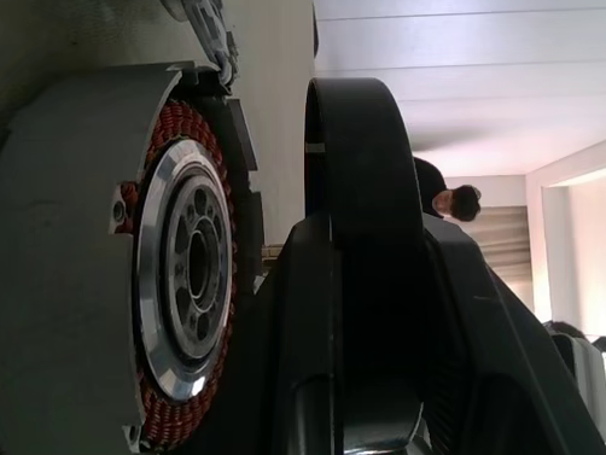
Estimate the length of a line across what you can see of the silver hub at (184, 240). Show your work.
True size ~ 6.0 cm
Edges: (184, 140), (184, 400)
Apparent size = 400 - 140 = 260 px
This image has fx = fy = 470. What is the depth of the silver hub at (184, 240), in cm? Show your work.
Distance from the camera = focal length * true size / apparent size = 470 * 6.0 / 260 = 10.8 cm
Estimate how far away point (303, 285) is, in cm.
6.6
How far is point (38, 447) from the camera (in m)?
0.076
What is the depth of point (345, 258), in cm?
7.5
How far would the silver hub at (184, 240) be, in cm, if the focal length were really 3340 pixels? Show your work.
Distance from the camera = focal length * true size / apparent size = 3340 * 6.0 / 260 = 77.1 cm
